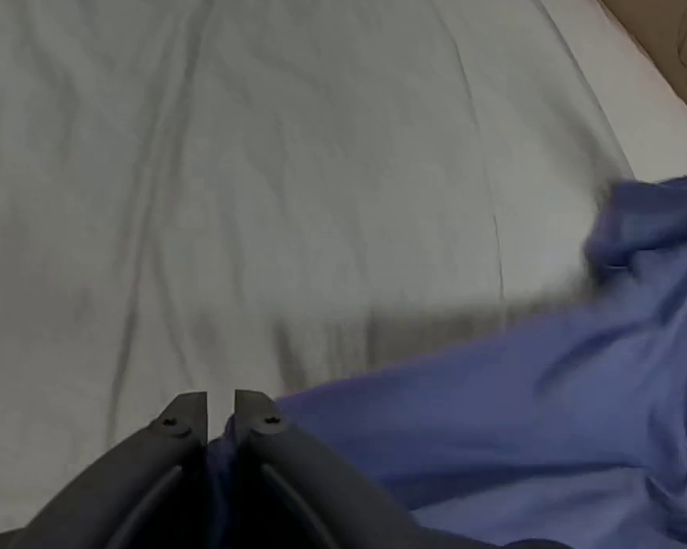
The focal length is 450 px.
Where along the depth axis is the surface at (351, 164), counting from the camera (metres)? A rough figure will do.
~0.33 metres

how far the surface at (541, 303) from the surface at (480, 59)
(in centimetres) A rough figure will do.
~29 centimetres

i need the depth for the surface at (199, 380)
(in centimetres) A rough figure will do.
~24 centimetres

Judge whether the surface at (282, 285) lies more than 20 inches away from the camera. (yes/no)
no

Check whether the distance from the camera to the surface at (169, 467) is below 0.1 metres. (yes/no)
yes

